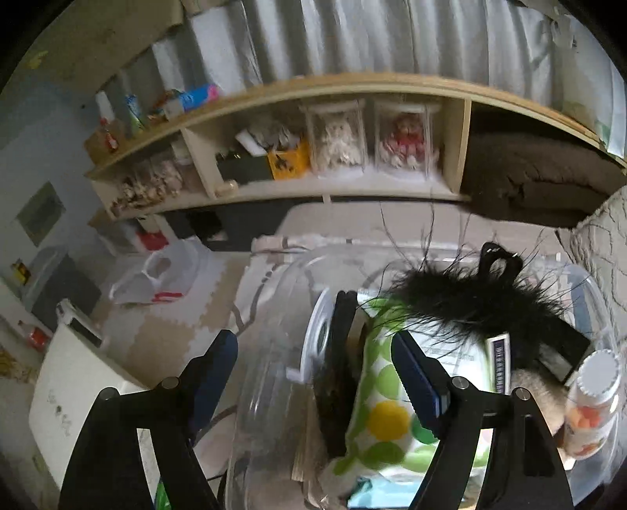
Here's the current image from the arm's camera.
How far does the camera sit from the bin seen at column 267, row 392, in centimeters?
15.4
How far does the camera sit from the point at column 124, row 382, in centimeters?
18.7
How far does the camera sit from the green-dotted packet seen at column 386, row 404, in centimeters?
12.5
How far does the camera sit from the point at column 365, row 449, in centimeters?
10.6
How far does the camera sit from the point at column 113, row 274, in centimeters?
99.6
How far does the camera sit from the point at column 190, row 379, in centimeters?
6.9
